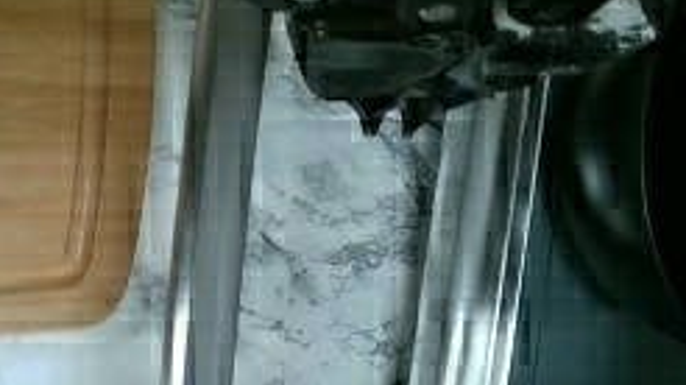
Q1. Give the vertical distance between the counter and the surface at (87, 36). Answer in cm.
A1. 1.9

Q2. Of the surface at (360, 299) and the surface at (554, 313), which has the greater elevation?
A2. surface at (554, 313)

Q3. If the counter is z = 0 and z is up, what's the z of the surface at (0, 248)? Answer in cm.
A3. 1.9

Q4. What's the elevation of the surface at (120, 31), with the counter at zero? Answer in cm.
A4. 1.9

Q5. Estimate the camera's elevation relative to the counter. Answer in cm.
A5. 30.4

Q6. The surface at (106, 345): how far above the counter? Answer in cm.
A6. 0.0

